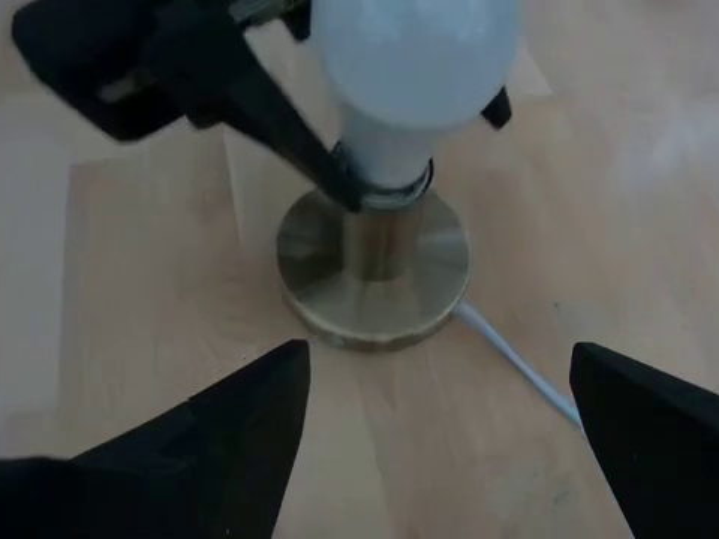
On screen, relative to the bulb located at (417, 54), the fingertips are lower.
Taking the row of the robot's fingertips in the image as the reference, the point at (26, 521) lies below it.
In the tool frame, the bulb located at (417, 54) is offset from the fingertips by 0.4 centimetres left, 6.4 centimetres up and 4.7 centimetres forward.
